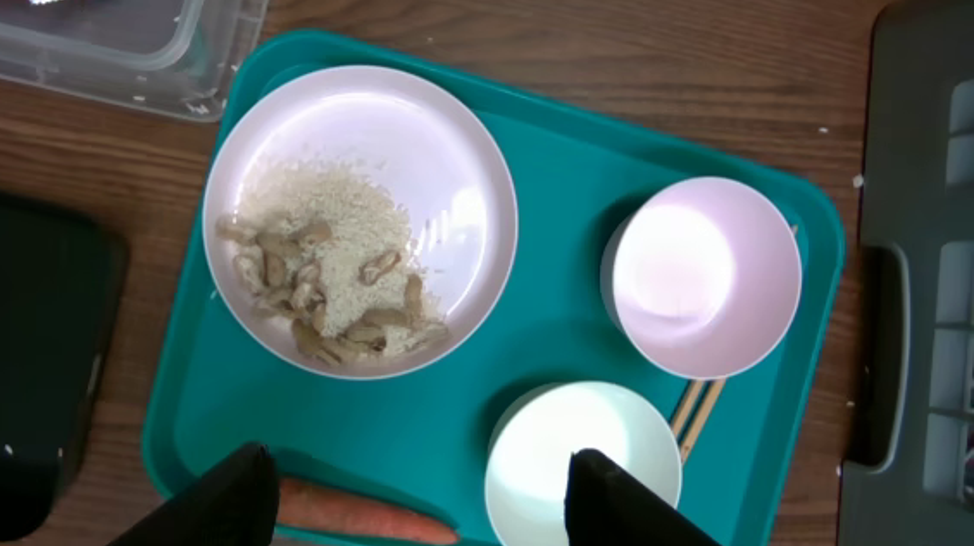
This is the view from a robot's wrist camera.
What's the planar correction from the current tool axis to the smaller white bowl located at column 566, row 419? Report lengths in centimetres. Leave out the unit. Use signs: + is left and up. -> -9.2, -17.0
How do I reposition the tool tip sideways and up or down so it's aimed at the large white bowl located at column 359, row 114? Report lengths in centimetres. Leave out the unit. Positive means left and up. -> 4.0, 0.9
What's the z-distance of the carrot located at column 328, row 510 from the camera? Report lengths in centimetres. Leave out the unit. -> 33.2
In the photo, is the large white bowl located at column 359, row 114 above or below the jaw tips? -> above
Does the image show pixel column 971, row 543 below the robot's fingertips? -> yes
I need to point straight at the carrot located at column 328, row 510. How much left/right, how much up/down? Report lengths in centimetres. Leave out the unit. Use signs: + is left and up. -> 5.7, -20.0
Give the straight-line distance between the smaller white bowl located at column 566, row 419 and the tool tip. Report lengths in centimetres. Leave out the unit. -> 28.7
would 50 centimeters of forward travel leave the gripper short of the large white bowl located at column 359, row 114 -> no
